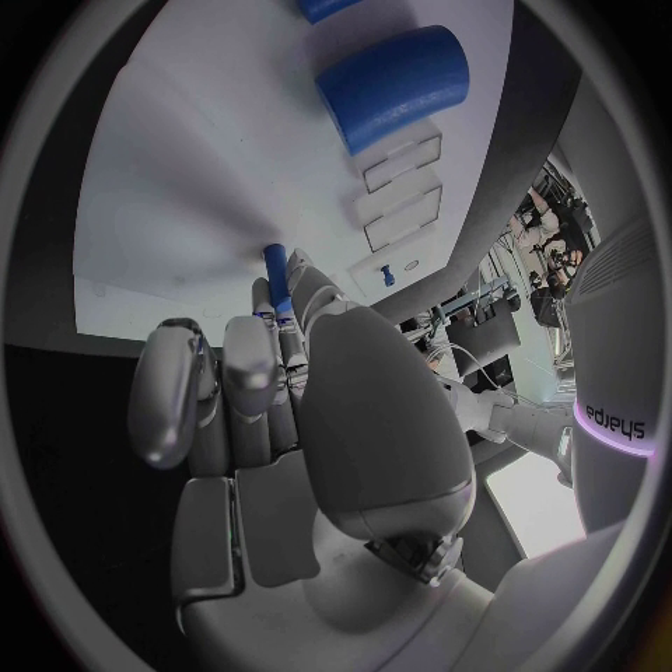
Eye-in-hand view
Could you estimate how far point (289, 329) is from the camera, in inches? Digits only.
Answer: 4.7
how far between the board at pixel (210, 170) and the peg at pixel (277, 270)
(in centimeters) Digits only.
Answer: 6.5
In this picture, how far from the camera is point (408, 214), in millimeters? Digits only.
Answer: 133
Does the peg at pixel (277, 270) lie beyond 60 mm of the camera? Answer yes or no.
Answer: yes
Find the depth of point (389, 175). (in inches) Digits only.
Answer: 4.0
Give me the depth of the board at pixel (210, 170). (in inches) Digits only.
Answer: 2.8
